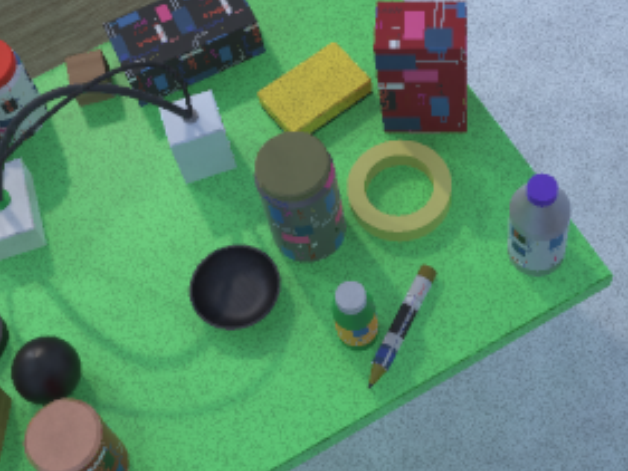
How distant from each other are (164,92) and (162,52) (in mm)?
59

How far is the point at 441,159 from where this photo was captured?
131.1 centimetres

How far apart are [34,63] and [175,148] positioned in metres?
0.715

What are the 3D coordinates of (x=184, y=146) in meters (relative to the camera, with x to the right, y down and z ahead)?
(-0.140, -0.097, 1.293)

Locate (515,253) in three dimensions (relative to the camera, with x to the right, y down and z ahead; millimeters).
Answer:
(208, 18, 1241)

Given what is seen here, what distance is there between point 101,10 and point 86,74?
1.743ft

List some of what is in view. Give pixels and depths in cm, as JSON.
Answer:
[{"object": "box", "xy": [423, 65], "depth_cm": 123.4}]

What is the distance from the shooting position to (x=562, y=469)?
2.042 m

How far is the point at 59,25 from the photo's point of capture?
1.872 meters

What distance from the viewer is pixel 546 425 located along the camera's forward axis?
2.078 metres

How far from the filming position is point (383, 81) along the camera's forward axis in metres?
1.266

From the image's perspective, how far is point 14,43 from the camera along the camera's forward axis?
1.856 metres

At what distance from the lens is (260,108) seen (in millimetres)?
1396

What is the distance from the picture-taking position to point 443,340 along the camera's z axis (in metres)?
1.244
